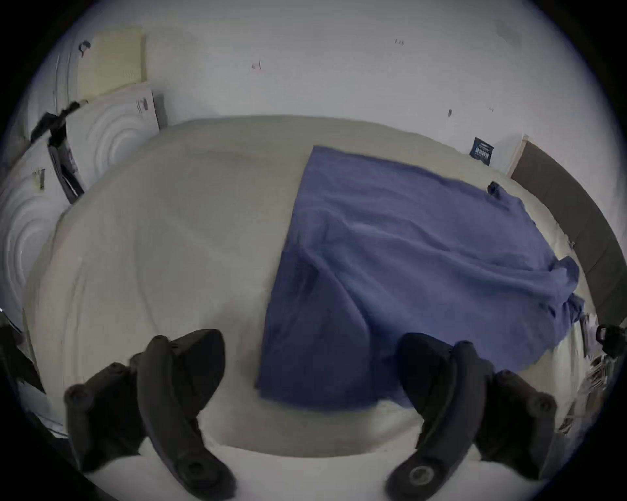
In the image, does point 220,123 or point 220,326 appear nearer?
point 220,326

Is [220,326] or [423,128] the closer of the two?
[220,326]

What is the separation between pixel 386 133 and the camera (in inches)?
21.78

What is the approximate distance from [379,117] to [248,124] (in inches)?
23.90

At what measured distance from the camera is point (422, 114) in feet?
2.12

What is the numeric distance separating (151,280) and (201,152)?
1.053 feet

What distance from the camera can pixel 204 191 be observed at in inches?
8.53

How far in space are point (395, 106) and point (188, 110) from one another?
1106mm

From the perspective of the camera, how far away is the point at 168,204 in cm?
19.9

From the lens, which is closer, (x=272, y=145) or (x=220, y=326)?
(x=220, y=326)

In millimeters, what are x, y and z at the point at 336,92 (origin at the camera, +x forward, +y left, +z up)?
(641, -102, 732)

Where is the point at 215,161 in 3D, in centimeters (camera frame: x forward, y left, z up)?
(28.0, 17.8, 16.2)

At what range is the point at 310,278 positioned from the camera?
14.5 centimetres

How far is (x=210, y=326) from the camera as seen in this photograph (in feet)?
0.38

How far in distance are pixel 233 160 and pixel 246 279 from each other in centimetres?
24.4

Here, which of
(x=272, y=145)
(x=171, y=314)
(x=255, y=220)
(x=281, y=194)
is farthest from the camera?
(x=272, y=145)

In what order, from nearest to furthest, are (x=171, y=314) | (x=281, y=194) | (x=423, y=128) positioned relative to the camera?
1. (x=171, y=314)
2. (x=281, y=194)
3. (x=423, y=128)

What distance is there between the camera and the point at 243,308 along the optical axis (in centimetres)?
12.7

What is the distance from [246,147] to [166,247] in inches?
10.79

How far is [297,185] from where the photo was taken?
233 millimetres

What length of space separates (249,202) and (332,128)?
46.6cm

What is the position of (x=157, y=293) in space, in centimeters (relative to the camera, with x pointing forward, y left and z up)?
(12.3, 13.8, -3.8)

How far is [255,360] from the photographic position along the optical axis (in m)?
0.11
